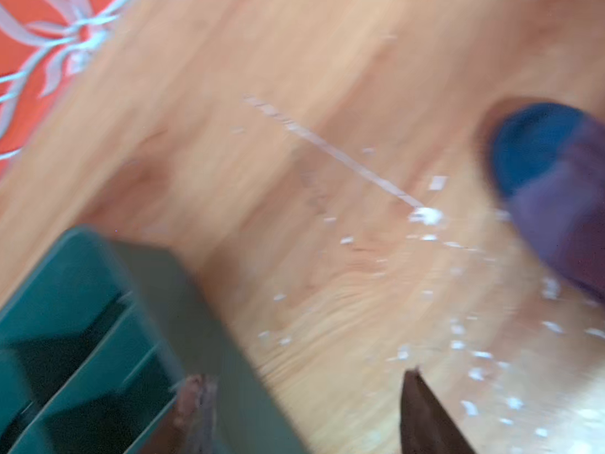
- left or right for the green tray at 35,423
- left
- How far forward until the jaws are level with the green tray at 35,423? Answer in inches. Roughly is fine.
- 4 in
